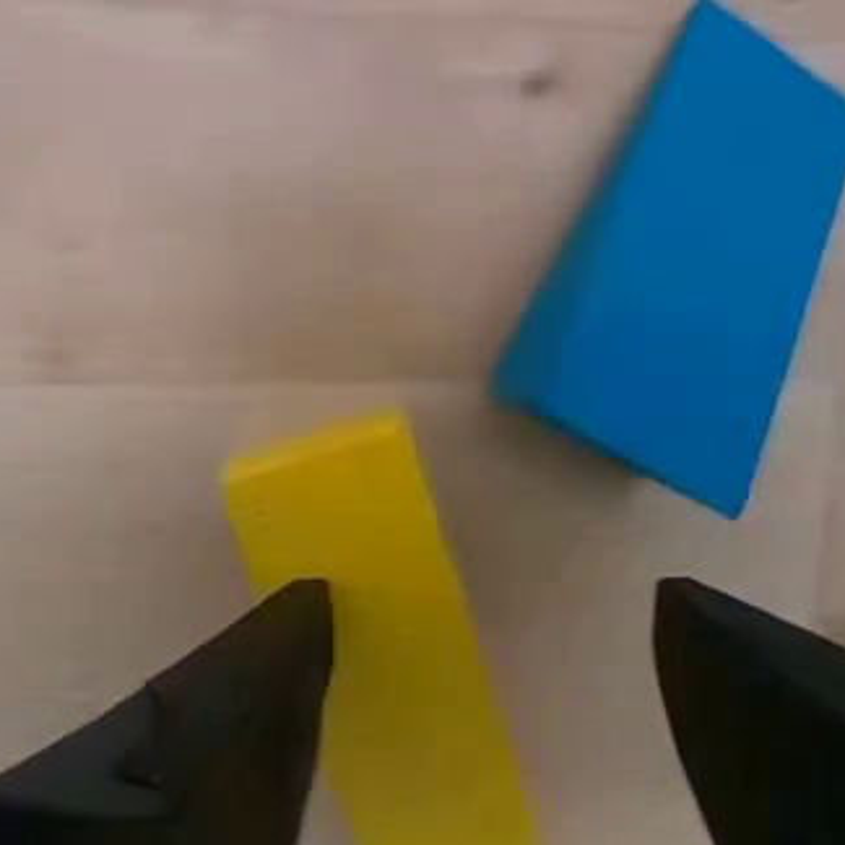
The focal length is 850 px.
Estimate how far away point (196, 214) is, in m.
0.109
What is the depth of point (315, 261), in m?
0.112
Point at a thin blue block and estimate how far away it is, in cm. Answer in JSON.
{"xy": [651, 347], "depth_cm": 10.2}
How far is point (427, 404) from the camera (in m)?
0.118
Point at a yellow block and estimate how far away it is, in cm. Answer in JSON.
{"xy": [328, 497], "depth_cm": 10.5}
